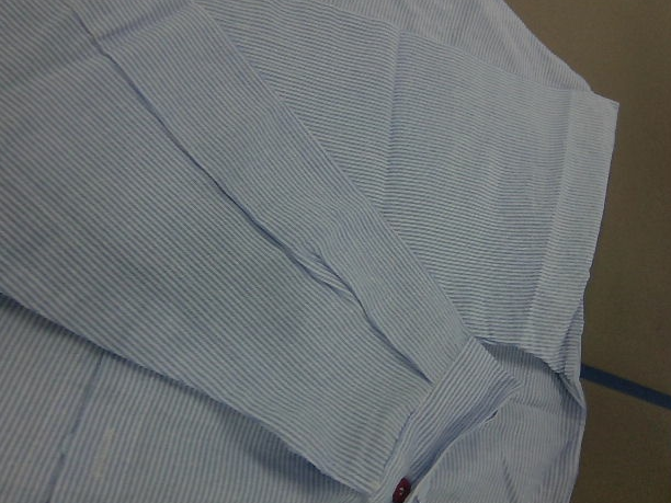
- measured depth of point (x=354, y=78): 311 mm
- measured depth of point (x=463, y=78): 347 mm
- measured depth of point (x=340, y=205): 286 mm
